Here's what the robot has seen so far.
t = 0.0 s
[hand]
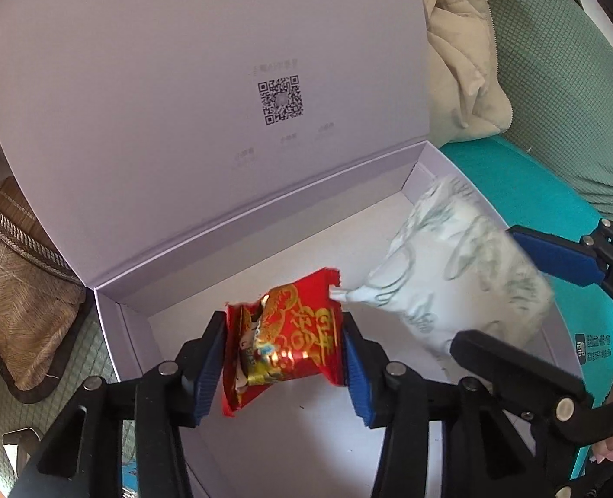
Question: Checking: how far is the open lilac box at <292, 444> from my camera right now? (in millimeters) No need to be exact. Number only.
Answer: 118

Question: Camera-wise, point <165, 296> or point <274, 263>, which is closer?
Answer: point <165, 296>

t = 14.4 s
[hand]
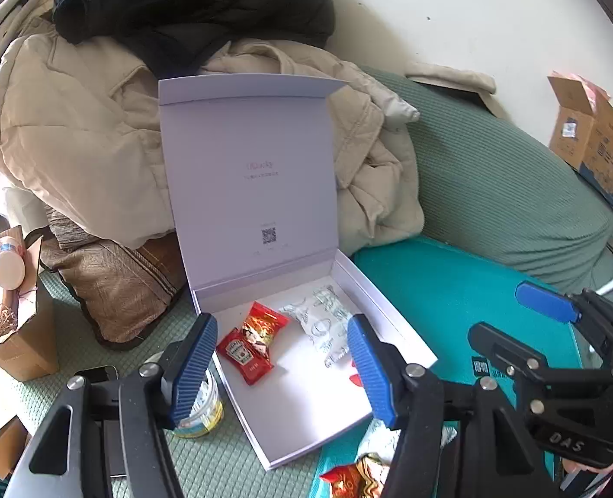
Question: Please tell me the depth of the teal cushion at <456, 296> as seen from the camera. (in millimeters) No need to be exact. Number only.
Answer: 445

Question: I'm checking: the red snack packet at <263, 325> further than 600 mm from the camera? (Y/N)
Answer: N

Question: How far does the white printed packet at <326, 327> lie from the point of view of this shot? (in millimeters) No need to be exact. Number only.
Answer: 307

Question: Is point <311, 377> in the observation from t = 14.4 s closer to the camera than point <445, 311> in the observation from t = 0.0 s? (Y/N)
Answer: N

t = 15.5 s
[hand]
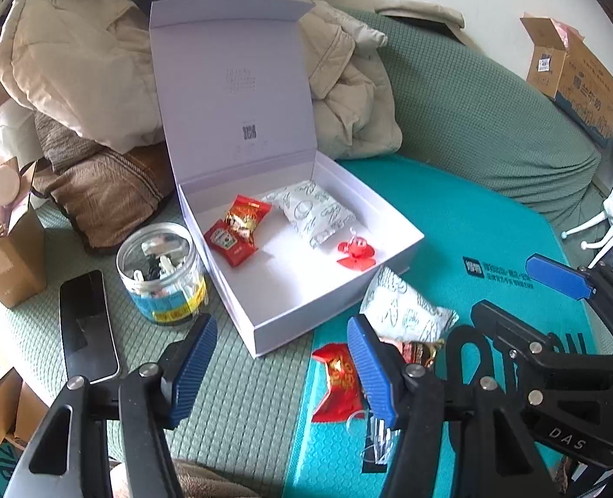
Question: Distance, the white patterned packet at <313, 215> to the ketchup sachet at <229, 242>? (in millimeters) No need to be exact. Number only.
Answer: 105

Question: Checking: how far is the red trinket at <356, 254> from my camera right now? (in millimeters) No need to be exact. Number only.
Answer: 315

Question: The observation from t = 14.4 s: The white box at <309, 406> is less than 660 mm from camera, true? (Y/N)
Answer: Y

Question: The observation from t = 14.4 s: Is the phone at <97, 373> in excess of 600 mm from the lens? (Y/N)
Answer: N

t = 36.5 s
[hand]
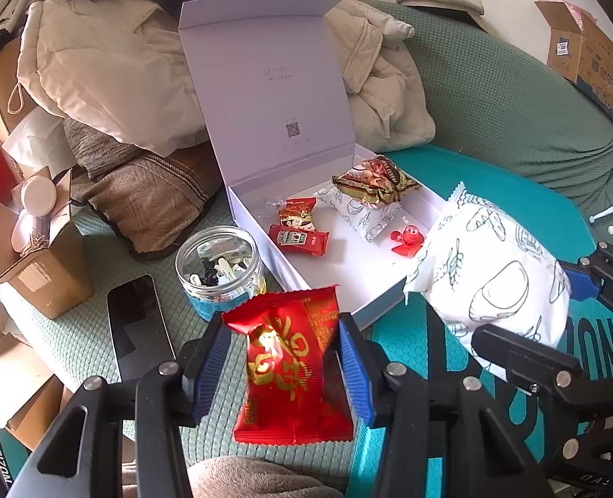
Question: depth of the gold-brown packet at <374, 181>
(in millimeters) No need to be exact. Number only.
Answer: 293

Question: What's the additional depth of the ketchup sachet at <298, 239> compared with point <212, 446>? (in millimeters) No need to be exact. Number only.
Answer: 132

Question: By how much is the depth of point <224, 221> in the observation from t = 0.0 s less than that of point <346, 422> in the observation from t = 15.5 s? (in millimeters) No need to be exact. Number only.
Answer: 78

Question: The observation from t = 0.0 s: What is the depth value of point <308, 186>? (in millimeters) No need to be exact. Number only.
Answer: 131

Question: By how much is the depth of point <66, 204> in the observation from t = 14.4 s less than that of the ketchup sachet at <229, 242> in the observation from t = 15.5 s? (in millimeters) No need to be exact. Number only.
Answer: 128

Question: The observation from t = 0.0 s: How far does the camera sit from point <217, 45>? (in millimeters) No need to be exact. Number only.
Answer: 71

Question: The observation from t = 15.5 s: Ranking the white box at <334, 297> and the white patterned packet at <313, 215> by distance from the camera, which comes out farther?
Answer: white patterned packet

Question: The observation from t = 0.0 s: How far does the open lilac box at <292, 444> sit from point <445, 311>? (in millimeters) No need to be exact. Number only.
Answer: 110

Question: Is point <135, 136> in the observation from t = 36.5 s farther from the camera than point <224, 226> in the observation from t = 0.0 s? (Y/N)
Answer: Y

